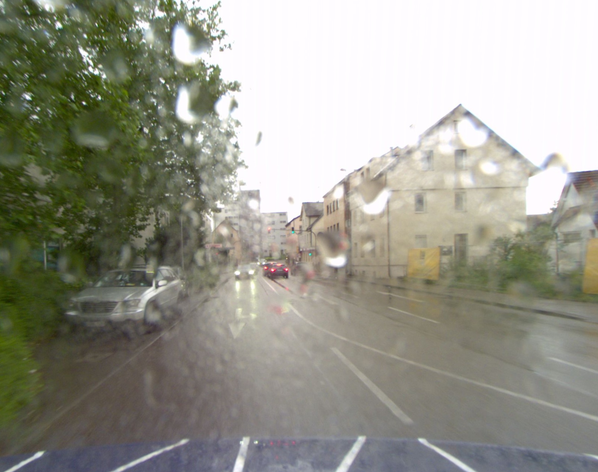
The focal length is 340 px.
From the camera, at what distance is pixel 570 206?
35884mm

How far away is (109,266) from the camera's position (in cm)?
1362

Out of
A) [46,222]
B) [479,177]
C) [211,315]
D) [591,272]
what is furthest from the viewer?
[479,177]

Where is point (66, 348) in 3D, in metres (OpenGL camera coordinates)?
(-5.11, -2.45, -6.65)

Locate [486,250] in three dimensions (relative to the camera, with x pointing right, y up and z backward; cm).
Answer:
(1245, -113, -2564)

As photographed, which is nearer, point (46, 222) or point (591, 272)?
point (46, 222)

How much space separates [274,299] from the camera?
15.3 metres

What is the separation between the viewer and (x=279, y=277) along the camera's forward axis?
35.4 meters

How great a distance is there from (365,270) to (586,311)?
64.1 feet

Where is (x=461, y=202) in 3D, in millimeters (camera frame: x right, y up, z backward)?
(10896, 2149, -26018)

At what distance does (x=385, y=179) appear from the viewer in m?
25.8

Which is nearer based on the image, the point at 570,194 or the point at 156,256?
the point at 156,256

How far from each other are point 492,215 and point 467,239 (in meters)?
2.25

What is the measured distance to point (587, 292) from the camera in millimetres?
12243

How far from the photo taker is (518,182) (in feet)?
86.0

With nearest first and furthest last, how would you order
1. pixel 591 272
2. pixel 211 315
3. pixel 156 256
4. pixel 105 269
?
1. pixel 211 315
2. pixel 591 272
3. pixel 105 269
4. pixel 156 256

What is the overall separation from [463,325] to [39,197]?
25665 millimetres

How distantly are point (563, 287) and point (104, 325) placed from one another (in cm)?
1400

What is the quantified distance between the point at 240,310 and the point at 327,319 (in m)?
3.68

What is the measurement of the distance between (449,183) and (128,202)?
20.8m

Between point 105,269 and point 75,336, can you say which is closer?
point 75,336

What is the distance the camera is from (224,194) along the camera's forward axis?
1315 cm

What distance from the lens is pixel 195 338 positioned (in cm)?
764
